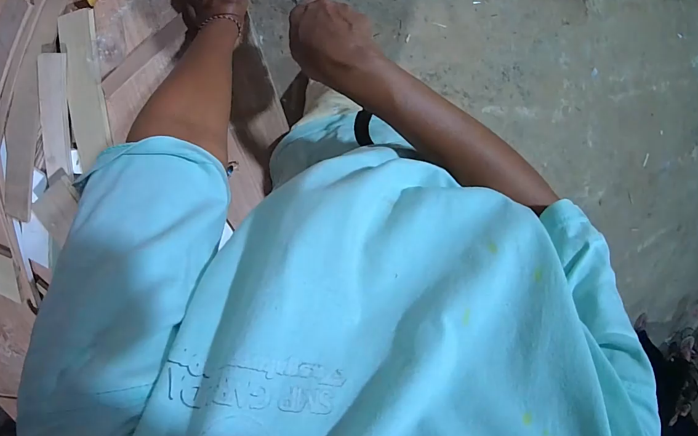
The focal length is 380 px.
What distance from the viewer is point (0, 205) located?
17.34 inches

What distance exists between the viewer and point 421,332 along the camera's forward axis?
178 mm

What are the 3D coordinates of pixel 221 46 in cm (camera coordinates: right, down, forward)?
(-11.7, -15.9, 31.2)

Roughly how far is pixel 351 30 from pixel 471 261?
0.198m

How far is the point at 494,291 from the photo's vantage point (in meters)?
0.199

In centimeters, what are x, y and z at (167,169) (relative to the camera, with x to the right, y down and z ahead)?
(-10.2, -2.6, 19.5)

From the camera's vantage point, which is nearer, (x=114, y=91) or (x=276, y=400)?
(x=276, y=400)

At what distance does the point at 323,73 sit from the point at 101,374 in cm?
25.0

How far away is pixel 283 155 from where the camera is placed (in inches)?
17.01

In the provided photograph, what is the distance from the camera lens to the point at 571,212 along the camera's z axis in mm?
243

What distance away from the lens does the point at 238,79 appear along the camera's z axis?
428 millimetres

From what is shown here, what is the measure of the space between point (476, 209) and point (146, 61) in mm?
424

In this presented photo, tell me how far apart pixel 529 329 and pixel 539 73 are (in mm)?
1323

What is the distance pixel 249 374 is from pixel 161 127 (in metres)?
0.170

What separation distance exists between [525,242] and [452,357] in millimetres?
88

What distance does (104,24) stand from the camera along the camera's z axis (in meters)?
0.368

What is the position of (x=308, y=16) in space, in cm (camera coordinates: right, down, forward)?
(-3.1, -16.8, 28.4)

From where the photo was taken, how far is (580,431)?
148 millimetres

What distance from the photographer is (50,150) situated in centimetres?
41.1
